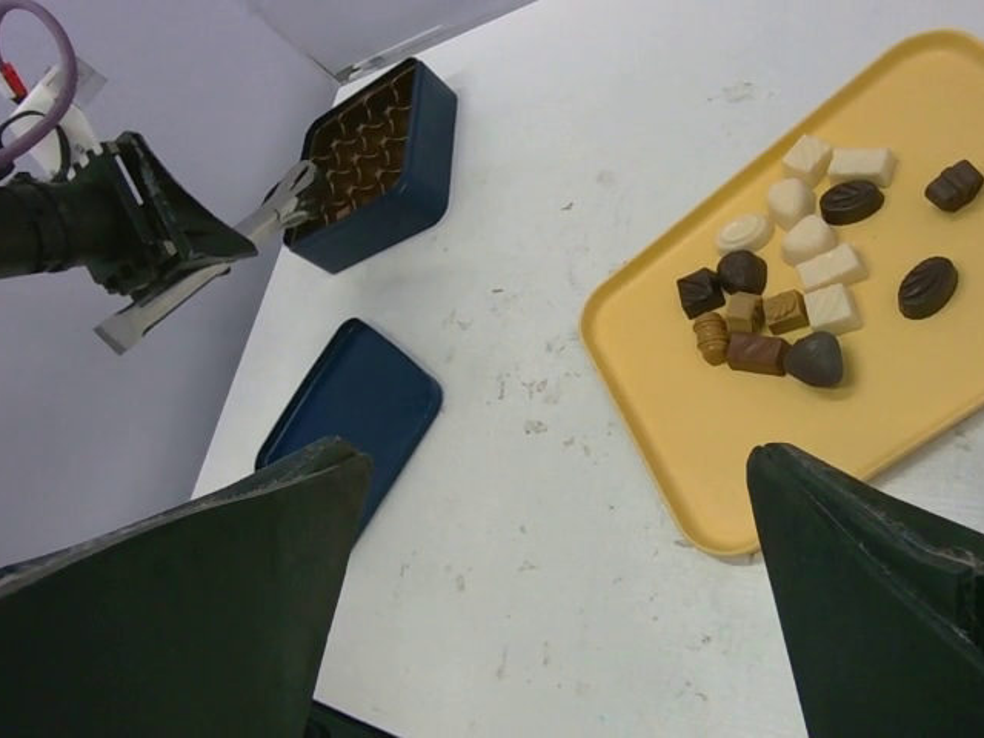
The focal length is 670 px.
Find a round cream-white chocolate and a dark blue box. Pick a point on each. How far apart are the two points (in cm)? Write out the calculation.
Round cream-white chocolate: pixel (746, 234), depth ~ 43.2 cm
Dark blue box: pixel (378, 142), depth ~ 69.9 cm
Gap in the image plane ~ 34.8 cm
Depth gap = 69.9 - 43.2 = 26.7 cm
Distance = sqrt(gap in the image plane**2 + depth gap**2) = sqrt(34.8**2 + 26.7**2) = 43.9 cm
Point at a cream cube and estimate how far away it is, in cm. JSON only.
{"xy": [832, 308], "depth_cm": 37.6}
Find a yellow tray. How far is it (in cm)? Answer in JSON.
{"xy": [944, 103], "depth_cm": 40.1}
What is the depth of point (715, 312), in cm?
43.0
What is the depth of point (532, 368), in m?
0.516
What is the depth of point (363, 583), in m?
0.534
